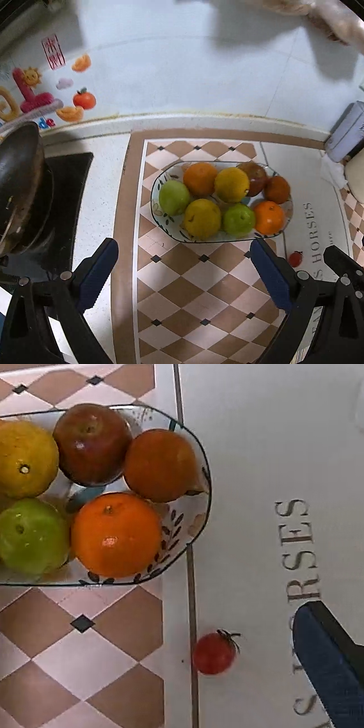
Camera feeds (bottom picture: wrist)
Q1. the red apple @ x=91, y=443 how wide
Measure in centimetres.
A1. 5.8

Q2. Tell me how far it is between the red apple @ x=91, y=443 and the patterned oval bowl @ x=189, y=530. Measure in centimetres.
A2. 9.7

